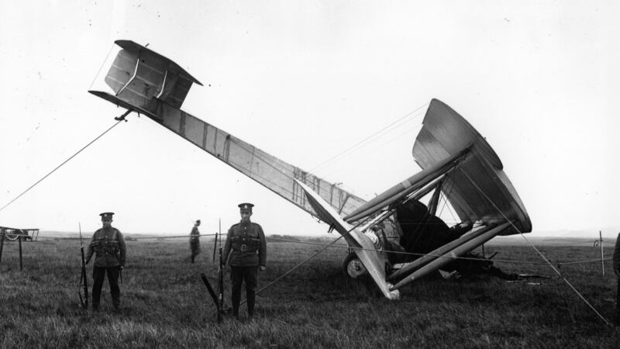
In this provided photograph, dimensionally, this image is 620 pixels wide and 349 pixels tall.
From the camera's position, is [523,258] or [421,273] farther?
[523,258]

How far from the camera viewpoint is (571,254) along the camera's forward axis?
24.2 metres

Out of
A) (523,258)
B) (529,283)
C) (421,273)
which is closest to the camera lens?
(421,273)

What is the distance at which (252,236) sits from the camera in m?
6.87

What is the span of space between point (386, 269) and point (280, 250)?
15521 mm

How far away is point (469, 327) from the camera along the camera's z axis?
5.81 meters

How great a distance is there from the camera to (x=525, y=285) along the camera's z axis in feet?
33.3

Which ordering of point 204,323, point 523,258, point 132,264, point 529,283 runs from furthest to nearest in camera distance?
point 523,258
point 132,264
point 529,283
point 204,323

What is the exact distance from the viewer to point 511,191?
873 cm

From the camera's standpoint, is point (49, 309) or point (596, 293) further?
point (596, 293)

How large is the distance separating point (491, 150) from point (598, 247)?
32581 millimetres

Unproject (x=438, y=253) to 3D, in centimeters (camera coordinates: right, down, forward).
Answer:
(267, 166, 872)

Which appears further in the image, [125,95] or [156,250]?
[156,250]

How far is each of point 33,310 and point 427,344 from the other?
5.58 meters

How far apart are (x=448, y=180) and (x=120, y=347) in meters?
10.1

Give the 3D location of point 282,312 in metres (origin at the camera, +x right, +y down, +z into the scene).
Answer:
(-0.44, 2.22, 6.72)

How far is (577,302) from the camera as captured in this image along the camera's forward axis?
775cm

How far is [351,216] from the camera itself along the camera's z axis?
907 centimetres

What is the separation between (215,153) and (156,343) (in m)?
8.03

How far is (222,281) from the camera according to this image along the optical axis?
6.16 meters

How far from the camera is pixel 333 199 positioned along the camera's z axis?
13719 millimetres

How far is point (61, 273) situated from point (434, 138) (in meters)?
9.81

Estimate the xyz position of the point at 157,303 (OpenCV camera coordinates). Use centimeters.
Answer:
(-261, 221, 716)
